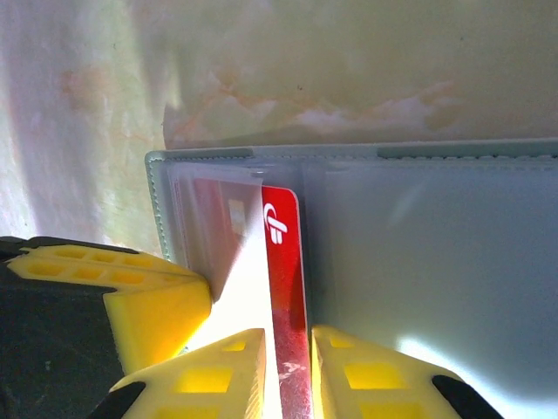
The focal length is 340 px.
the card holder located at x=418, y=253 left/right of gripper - right
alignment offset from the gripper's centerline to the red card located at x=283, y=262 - left 0.1 cm and up 1.5 cm
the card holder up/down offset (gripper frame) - up 2.8 cm
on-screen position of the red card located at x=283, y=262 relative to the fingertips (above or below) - above
